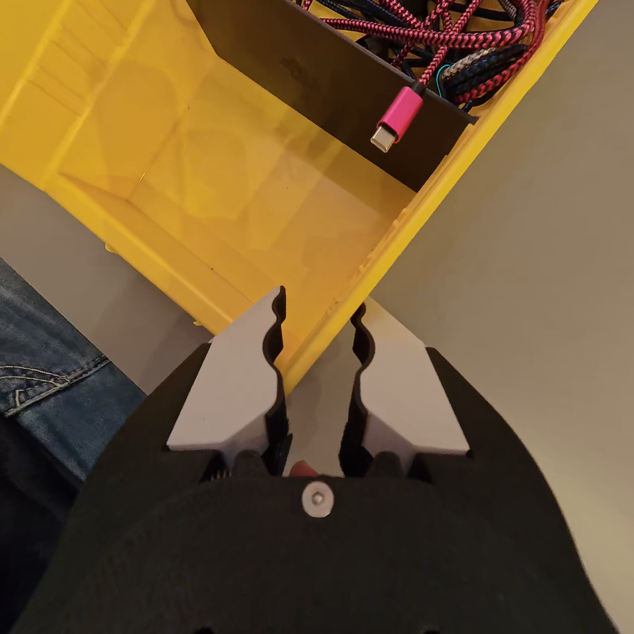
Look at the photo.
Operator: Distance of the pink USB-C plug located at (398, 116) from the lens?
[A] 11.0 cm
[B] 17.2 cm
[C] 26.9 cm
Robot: A
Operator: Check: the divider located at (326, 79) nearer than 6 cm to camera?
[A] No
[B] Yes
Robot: A
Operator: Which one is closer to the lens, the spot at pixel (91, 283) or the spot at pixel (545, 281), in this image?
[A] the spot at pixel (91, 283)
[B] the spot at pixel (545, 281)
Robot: B
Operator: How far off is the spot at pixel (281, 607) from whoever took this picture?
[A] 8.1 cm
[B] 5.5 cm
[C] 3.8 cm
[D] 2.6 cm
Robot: C
